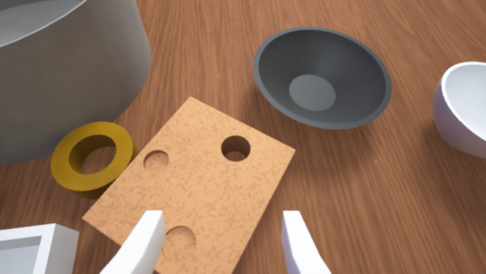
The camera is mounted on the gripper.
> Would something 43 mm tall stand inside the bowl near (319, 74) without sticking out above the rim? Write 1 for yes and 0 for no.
0
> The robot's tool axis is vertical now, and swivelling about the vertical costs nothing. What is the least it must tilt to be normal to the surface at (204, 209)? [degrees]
0
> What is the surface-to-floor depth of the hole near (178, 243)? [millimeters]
3
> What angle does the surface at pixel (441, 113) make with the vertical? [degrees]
21
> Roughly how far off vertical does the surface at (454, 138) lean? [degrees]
31
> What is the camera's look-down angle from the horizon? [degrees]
60
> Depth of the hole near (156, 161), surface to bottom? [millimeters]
5
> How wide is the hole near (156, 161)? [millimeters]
17
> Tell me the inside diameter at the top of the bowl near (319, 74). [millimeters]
110
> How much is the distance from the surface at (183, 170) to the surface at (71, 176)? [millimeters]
77
